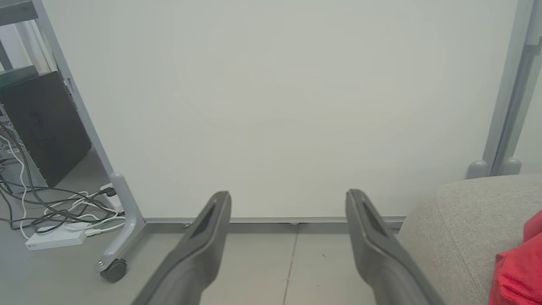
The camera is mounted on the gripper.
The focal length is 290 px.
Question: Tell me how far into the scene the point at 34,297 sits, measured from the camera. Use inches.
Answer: Roughly 30.0 in from the viewpoint.

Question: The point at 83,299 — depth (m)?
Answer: That's 0.738 m.

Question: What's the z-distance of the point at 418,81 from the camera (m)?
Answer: It's about 0.599 m away.

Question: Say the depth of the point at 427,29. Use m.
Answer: Roughly 0.556 m.

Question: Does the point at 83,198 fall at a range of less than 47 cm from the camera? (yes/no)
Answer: No

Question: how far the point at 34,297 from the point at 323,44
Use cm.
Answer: Close to 99.5 cm.

